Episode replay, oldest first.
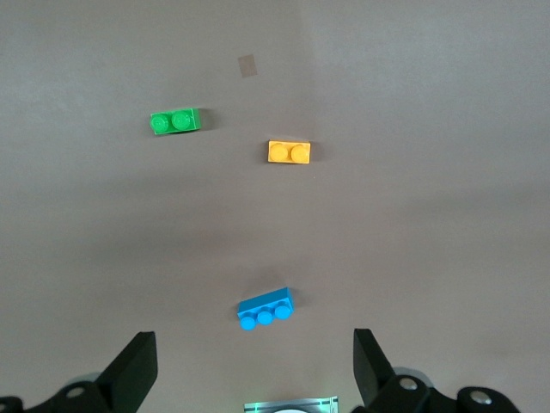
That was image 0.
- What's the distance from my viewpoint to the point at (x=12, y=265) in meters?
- About 0.597 m
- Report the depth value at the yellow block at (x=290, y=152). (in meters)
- About 0.504 m
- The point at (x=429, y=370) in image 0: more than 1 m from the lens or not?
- No
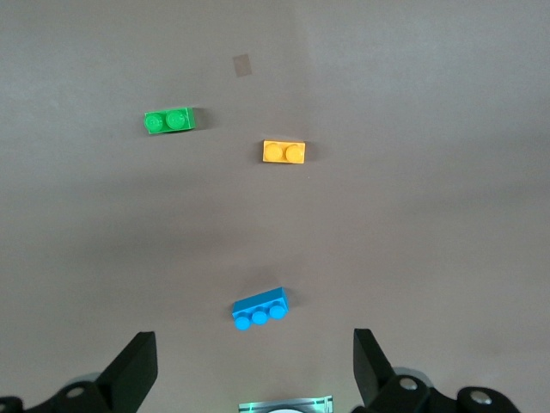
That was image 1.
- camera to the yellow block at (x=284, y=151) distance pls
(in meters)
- About 0.504 m
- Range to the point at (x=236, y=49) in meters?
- About 0.495 m
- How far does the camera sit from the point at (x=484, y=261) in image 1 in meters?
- About 0.602 m
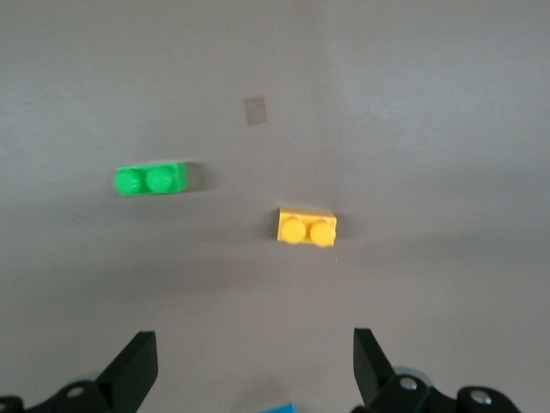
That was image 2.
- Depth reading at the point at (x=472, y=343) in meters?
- About 0.432 m
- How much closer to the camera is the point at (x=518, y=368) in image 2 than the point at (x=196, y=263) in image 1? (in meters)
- 0.155 m
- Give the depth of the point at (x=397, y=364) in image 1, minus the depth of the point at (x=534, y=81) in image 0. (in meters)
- 0.158 m
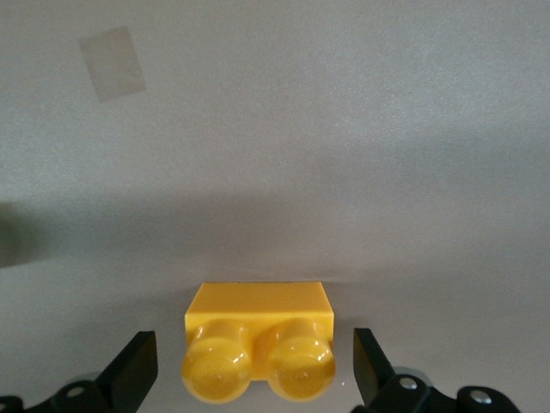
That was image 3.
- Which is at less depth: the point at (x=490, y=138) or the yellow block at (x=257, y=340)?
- The yellow block at (x=257, y=340)
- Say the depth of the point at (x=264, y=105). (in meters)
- About 0.160 m
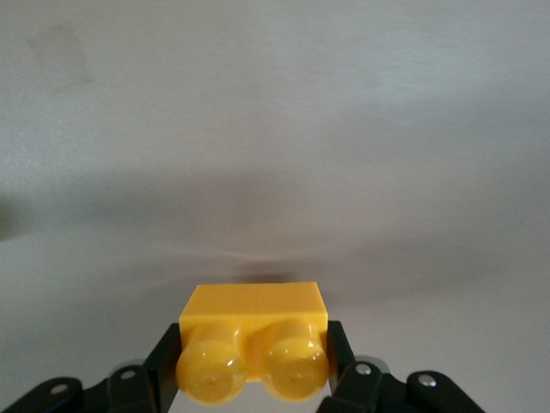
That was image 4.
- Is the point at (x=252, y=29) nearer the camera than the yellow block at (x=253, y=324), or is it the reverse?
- The yellow block at (x=253, y=324)
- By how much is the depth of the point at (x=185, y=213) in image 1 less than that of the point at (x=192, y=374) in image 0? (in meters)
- 0.100 m
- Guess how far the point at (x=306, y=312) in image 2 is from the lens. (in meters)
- About 0.420 m
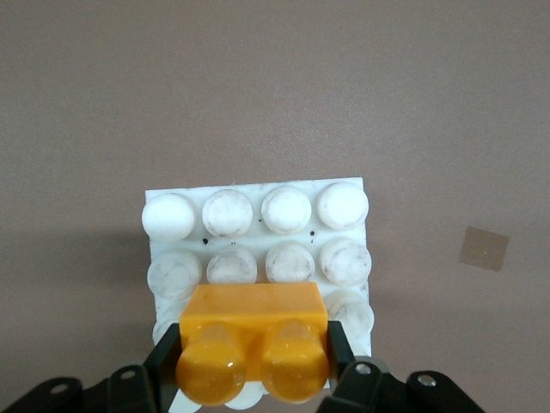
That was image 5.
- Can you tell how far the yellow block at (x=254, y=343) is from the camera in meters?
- About 0.137 m
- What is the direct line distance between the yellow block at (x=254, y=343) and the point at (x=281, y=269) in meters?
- About 0.046 m
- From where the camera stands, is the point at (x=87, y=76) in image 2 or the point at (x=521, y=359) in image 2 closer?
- The point at (x=87, y=76) in image 2
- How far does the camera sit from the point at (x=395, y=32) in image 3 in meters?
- About 0.158 m
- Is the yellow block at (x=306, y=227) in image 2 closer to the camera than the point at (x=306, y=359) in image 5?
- No
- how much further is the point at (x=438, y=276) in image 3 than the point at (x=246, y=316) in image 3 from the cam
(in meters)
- About 0.036 m
